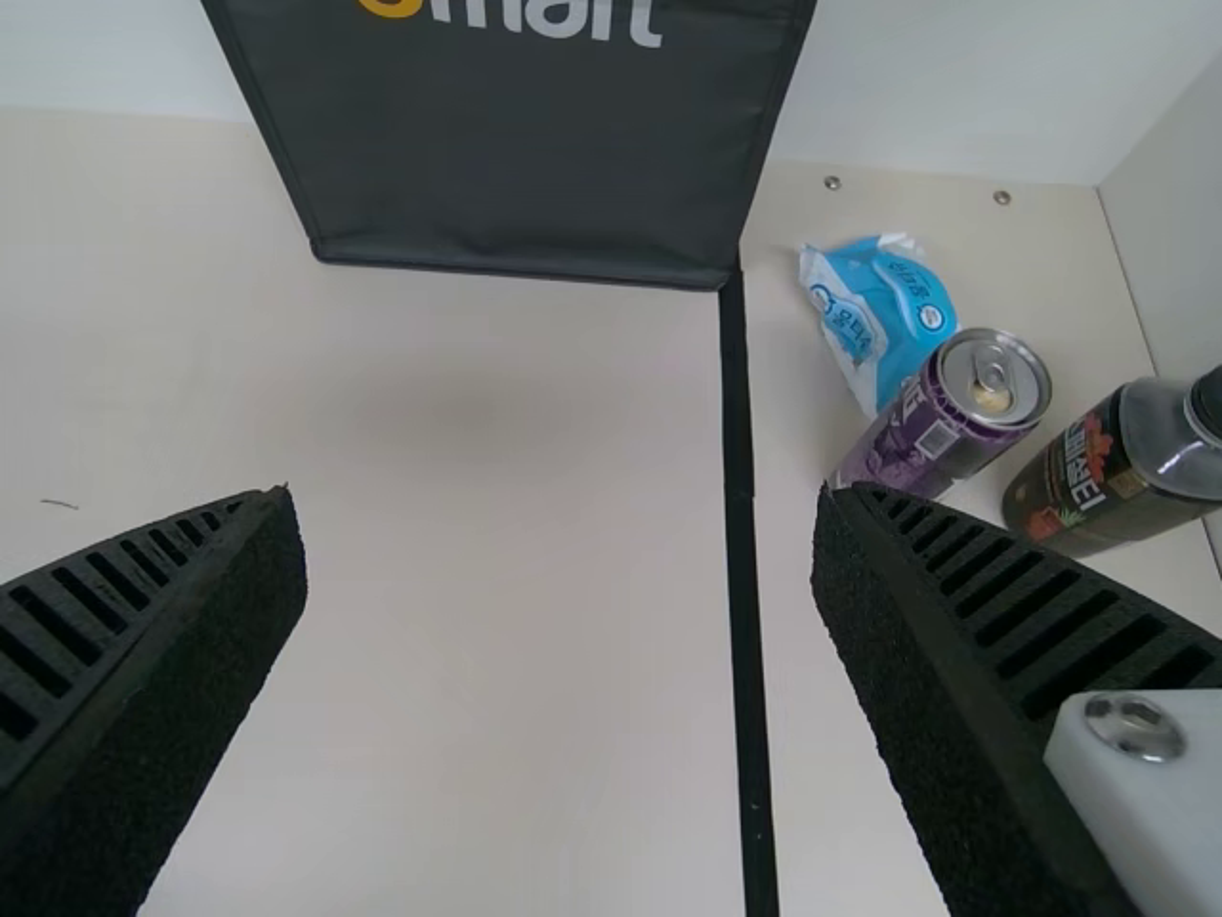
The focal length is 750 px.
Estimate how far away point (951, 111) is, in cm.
55.3
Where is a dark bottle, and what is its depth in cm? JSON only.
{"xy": [1131, 472], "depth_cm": 36.9}
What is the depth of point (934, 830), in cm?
7.5
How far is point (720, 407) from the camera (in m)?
0.498
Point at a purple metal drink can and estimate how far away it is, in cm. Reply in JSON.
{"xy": [978, 396], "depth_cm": 33.9}
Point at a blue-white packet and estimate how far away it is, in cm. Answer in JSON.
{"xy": [884, 306], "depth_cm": 47.0}
